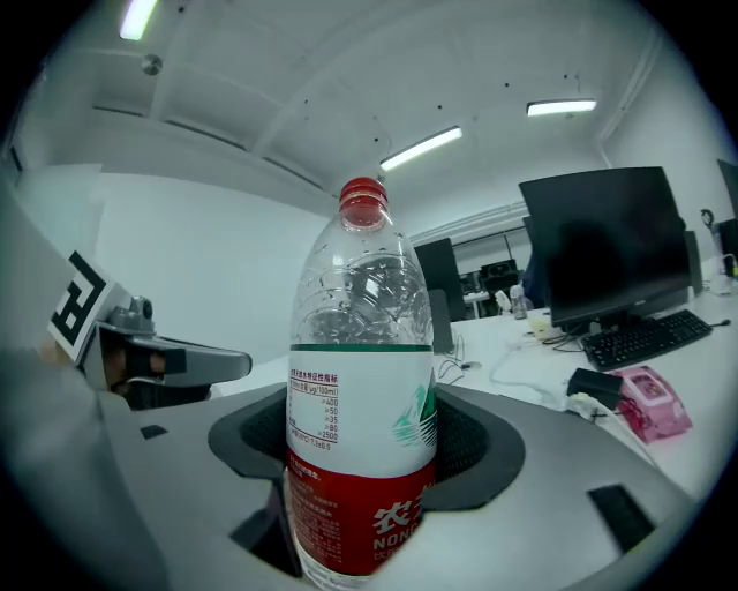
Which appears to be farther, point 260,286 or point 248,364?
point 260,286

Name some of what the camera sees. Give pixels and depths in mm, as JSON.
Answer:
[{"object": "bottle", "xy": [360, 380], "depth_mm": 58}]

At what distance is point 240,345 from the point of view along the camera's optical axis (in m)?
1.278

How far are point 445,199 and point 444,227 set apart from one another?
2.040 ft

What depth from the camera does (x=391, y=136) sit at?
2047 mm

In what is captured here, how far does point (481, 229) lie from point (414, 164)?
5.409 ft

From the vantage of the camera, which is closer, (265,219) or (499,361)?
(499,361)

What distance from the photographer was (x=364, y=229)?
8.9 centimetres

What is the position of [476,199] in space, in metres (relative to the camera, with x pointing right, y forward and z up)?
(1.937, 2.498, 1.736)

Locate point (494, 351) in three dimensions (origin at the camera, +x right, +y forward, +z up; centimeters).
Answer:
(45.2, 51.9, -18.6)

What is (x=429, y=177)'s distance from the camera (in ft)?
9.537

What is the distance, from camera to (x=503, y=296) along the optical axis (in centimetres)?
95.8

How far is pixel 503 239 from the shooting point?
2771 millimetres

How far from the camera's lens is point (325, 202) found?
8.886ft

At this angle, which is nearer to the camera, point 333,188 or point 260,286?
point 260,286

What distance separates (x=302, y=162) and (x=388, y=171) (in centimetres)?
150.1

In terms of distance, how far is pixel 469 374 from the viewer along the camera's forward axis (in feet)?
1.400

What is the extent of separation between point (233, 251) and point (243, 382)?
1292 mm
